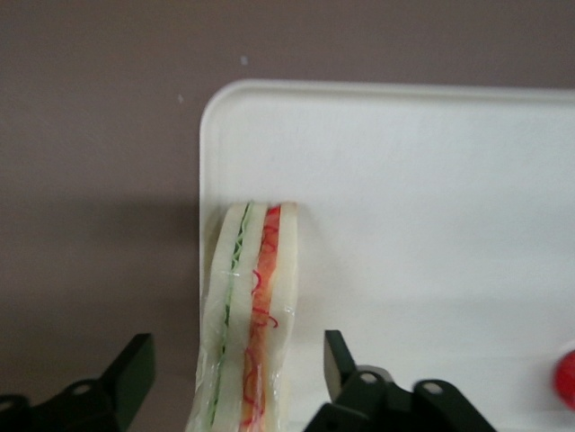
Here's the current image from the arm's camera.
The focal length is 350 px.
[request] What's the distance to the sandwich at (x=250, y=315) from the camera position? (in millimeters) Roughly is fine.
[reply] 187mm.
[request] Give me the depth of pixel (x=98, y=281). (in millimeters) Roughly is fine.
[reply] 253mm.
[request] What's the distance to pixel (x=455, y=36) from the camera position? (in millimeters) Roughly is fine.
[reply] 233mm.
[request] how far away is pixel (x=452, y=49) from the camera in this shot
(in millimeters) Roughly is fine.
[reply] 234mm.
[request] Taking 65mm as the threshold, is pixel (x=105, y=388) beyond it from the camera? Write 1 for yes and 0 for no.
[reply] 1
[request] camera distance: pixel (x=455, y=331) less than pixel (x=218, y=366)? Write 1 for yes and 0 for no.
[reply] 0
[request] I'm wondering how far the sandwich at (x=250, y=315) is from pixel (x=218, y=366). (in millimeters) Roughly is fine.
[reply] 29mm.
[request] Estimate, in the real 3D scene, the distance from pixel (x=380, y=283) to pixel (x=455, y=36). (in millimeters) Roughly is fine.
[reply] 177mm.
